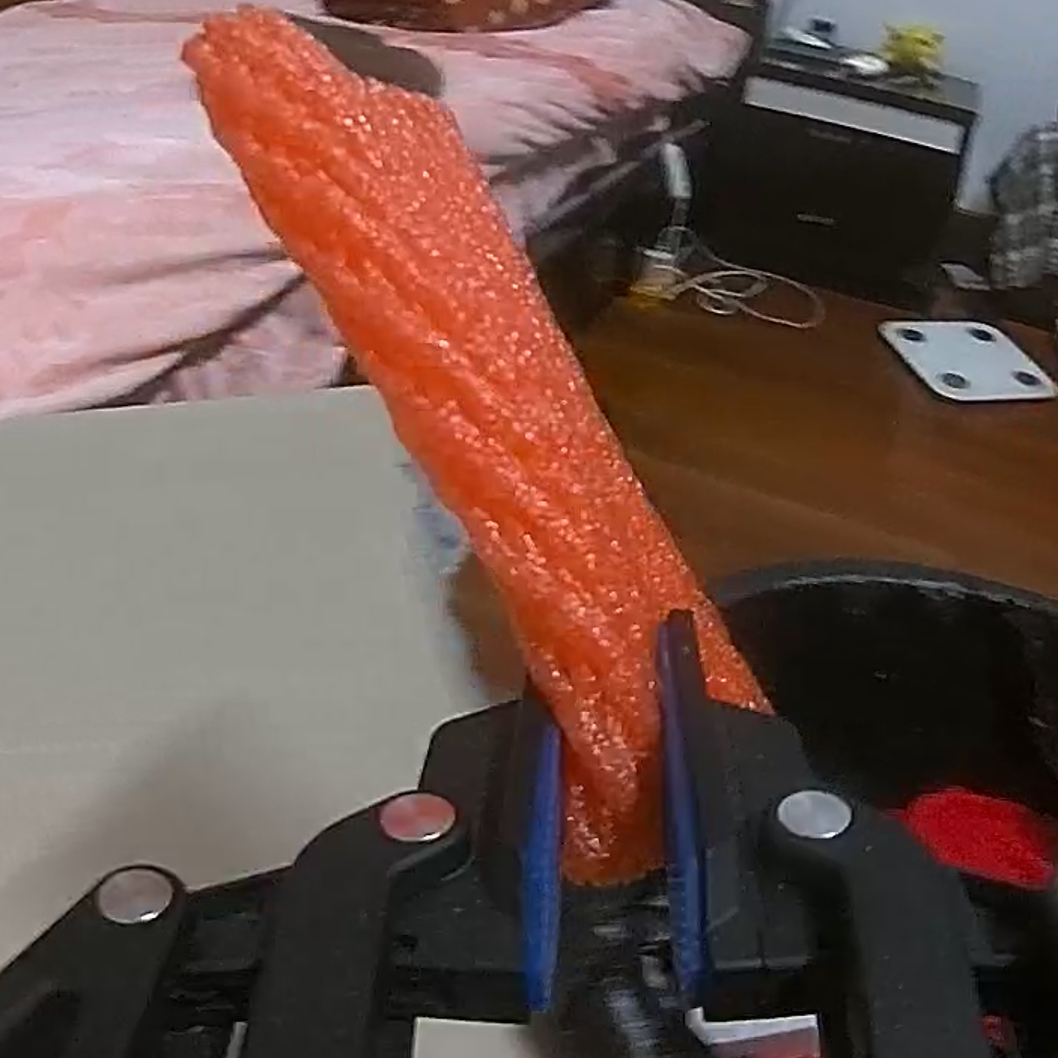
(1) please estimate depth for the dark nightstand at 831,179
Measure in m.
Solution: 1.850
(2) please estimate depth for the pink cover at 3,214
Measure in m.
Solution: 0.681
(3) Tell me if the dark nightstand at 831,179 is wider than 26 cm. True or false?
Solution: True.
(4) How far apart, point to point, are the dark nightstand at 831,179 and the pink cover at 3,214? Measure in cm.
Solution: 156.7
